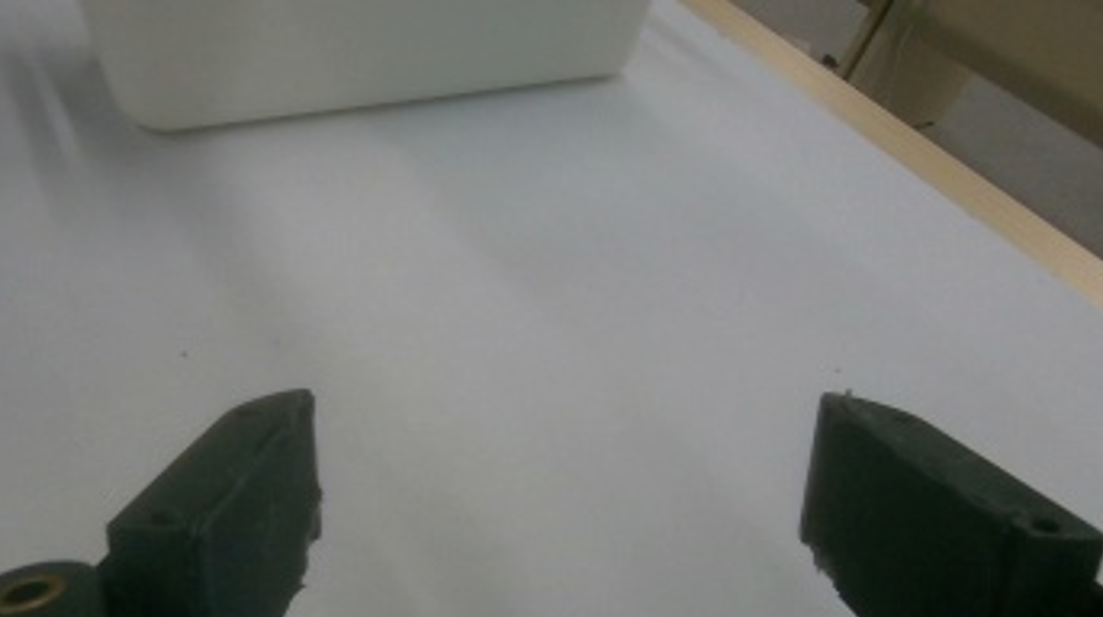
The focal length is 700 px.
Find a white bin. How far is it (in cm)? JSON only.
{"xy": [210, 62], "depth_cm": 27.5}
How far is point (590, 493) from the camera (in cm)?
22.1
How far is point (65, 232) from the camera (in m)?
0.25
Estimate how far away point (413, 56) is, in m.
0.31
